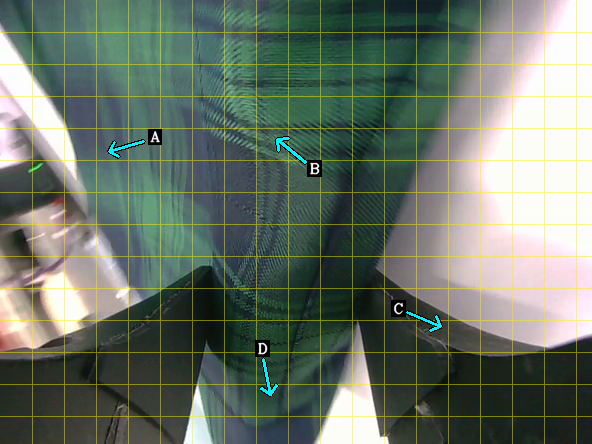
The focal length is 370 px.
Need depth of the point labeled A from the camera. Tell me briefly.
8.0 inches.
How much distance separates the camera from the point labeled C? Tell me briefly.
Around 3.3 inches.
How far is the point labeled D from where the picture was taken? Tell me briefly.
I'd say 5.1 inches.
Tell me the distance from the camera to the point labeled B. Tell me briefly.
Approximately 3.5 inches.
